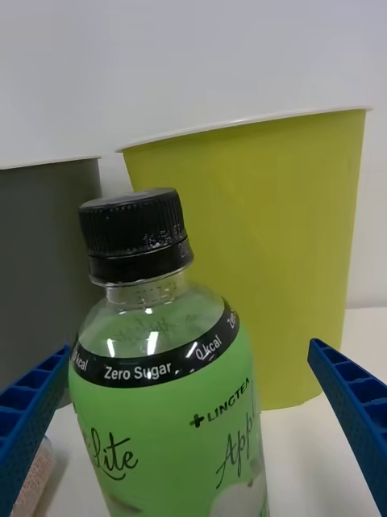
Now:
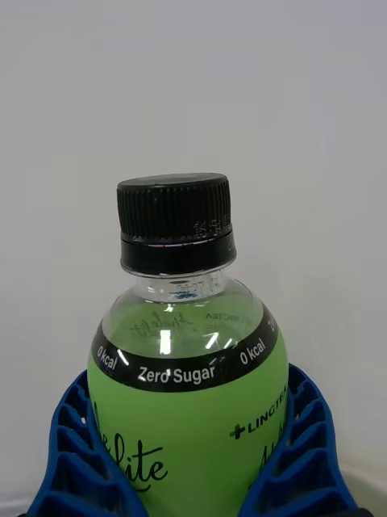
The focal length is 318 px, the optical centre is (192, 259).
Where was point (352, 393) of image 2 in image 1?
[310, 79]
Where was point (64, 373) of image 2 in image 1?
[112, 48]
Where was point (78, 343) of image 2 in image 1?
[127, 22]
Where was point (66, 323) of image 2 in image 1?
[121, 2]
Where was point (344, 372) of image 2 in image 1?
[308, 63]
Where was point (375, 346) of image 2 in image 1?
[331, 44]
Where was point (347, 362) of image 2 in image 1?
[312, 54]
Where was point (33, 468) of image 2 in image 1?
[71, 133]
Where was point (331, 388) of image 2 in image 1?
[297, 76]
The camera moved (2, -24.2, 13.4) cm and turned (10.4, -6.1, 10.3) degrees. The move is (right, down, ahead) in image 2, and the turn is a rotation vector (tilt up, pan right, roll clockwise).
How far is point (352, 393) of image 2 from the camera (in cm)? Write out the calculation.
Match in image 1: (310, 79)
Lens distortion: small
Corrected for the turn = (310, 79) rotated by (-10.4, 6.1, -10.3) degrees = (310, 124)
Disparity in y = 124 - 393 = -269 px
Pixels from centre = 124 - 259 = -135 px
Depth = (focal length × move down - pixels from centre × move ahead) / disparity = (318 × (-24.2) - (-135) × 13.4) / (-269) = (-7695.6 - (-1809)) / (-269) = -5886.6 / (-269) = 21.9 cm
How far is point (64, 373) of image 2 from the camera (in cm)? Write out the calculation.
Match in image 1: (112, 48)
Lens distortion: small
Corrected for the turn = (112, 48) rotated by (-10.4, 6.1, -10.3) degrees = (125, 139)
Disparity in y = 139 - 373 = -234 px
Pixels from centre = 139 - 259 = -120 px
Depth = (focal length × move down - pixels from centre × move ahead) / disparity = (318 × (-24.2) - (-120) × 13.4) / (-234) = (-7695.6 - (-1608)) / (-234) = -6087.6 / (-234) = 26.0 cm
